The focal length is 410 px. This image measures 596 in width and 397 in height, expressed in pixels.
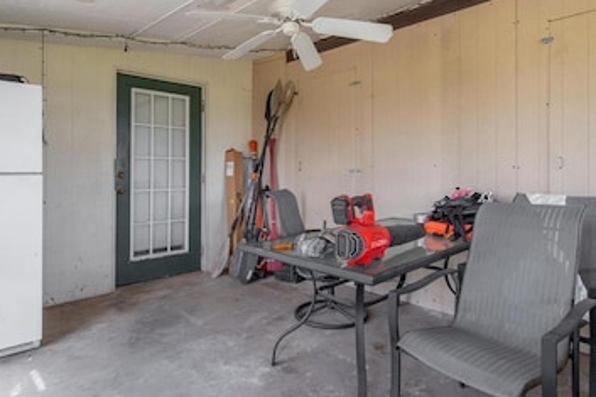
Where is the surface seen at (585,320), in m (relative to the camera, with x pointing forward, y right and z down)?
(1.80, 1.24, 0.51)

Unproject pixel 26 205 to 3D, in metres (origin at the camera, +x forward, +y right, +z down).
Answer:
(2.98, -1.90, 0.02)

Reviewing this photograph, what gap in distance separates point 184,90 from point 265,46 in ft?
3.73

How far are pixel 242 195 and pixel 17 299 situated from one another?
262 centimetres

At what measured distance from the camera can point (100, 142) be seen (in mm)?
4283

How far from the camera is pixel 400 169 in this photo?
3.79 m

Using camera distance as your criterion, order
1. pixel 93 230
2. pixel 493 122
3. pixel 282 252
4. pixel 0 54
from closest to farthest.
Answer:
pixel 282 252
pixel 493 122
pixel 0 54
pixel 93 230

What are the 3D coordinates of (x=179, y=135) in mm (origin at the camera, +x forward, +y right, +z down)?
(4907, -1403, -783)

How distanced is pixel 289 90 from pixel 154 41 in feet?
5.12

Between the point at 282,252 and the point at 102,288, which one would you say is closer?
the point at 282,252

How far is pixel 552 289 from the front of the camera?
1.91 m

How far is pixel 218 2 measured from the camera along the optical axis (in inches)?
120

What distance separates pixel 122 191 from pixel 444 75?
3.44m

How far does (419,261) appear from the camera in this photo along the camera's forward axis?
83.8 inches

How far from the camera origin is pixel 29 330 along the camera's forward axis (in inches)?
121

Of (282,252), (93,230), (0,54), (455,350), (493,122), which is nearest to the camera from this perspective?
(455,350)

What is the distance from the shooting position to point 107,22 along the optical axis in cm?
359

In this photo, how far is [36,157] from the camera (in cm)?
298

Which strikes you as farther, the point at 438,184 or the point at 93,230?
the point at 93,230

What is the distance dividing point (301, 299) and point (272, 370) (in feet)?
4.46

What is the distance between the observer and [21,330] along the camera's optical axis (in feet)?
9.96

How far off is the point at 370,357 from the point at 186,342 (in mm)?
1338

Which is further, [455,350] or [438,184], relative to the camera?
[438,184]
